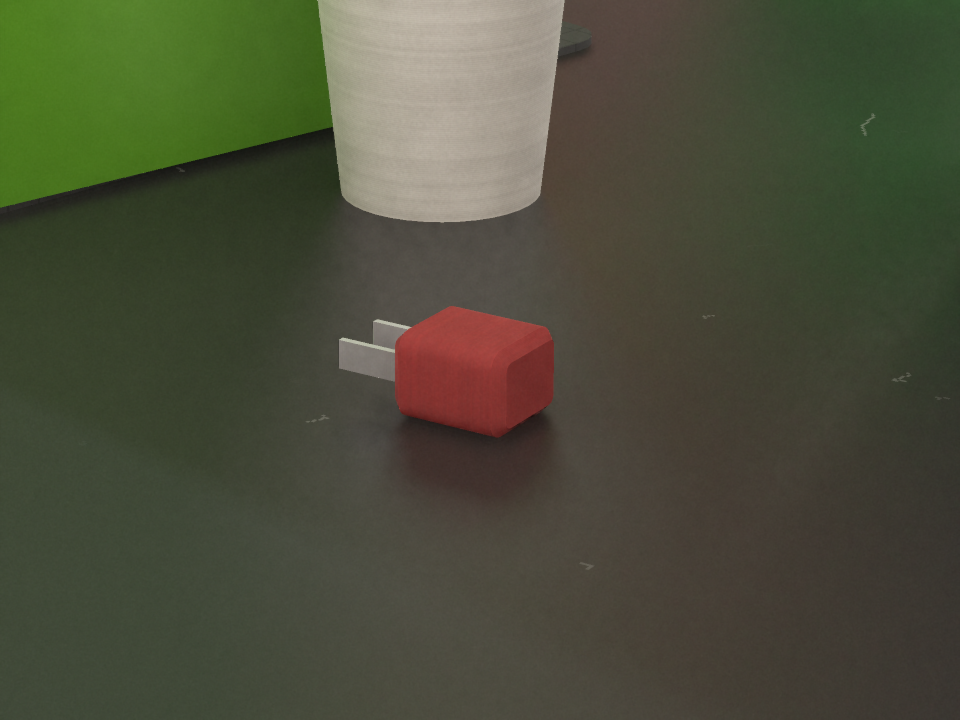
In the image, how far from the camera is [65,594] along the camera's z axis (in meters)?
0.640

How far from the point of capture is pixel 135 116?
0.852 m

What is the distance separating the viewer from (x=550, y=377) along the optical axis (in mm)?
718

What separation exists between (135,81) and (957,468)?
0.250 meters

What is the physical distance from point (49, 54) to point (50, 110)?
14mm

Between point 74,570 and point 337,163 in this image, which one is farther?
point 337,163

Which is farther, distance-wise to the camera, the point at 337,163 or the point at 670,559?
the point at 337,163

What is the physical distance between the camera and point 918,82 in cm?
94.0

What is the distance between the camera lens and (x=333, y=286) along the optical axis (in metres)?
0.791

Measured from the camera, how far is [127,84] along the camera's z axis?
2.782ft

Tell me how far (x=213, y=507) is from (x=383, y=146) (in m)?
0.172

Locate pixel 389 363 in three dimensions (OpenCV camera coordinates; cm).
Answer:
(-1.8, 0.1, 72.0)

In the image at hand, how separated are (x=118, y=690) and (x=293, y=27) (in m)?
0.306

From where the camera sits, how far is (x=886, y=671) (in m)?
0.612

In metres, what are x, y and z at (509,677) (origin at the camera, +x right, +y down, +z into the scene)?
(0.005, 0.055, 0.609)

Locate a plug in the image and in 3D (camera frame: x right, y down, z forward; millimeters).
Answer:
(461, 368), at (-4, 2, 705)

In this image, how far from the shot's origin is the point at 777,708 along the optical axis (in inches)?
23.58

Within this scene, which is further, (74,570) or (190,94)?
(190,94)
